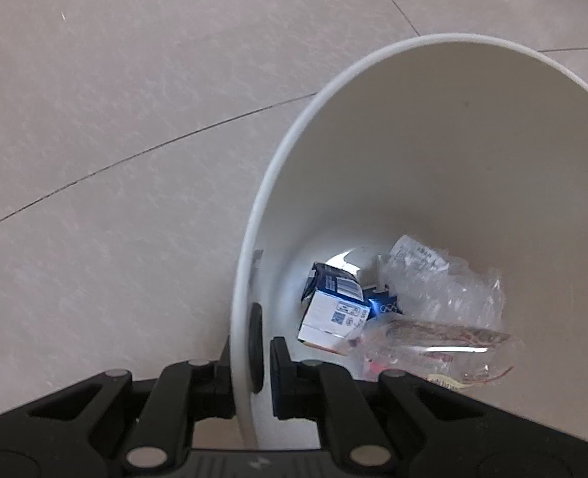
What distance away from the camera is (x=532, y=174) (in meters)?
0.183

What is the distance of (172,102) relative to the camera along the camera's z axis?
1.307 ft

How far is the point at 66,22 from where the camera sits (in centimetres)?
40.8

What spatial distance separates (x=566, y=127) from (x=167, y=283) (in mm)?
357

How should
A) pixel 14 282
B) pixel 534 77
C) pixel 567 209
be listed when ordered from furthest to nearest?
pixel 14 282 > pixel 567 209 > pixel 534 77

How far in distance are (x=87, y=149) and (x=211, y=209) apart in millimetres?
167

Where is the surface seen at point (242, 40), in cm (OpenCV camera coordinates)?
(-6.0, -25.0, 42.4)

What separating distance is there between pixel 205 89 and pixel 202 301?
240mm

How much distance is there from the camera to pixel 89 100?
38.9 centimetres

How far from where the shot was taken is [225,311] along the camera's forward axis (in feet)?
1.191

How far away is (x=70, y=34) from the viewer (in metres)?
0.405

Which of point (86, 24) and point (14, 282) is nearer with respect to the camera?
point (14, 282)

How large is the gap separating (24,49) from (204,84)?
30.1 centimetres

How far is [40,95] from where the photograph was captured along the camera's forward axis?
38.4 centimetres

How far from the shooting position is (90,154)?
1.238 ft

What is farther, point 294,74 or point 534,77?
point 294,74

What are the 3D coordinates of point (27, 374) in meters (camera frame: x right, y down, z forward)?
(-0.295, 0.149, 0.324)

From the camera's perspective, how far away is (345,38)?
0.440 meters

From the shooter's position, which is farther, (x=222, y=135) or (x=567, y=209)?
(x=222, y=135)

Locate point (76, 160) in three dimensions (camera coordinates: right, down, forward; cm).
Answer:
(-24.6, -9.4, 37.4)

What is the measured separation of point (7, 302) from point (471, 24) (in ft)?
2.449

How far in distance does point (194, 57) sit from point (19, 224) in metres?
0.290

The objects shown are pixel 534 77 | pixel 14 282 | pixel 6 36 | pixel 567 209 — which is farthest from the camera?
pixel 6 36
